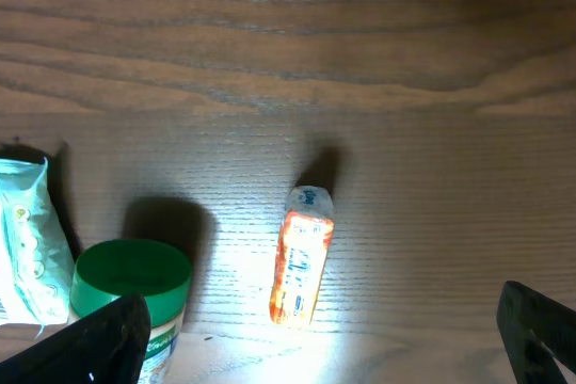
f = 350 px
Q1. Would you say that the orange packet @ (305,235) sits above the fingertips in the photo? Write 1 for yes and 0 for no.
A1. 1

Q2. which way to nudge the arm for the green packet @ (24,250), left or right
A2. Left

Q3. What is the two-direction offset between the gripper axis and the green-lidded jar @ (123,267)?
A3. Left 11.7cm, then down 5.7cm

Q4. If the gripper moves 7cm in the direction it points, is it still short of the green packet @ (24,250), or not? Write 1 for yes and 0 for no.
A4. 1

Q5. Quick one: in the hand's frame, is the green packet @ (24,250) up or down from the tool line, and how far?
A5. Down 5.4cm

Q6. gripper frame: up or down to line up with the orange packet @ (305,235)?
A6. Down

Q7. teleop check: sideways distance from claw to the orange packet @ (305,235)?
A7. Left 0.6cm

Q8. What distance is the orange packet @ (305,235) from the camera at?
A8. 18.6cm

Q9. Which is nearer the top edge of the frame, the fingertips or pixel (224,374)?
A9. The fingertips

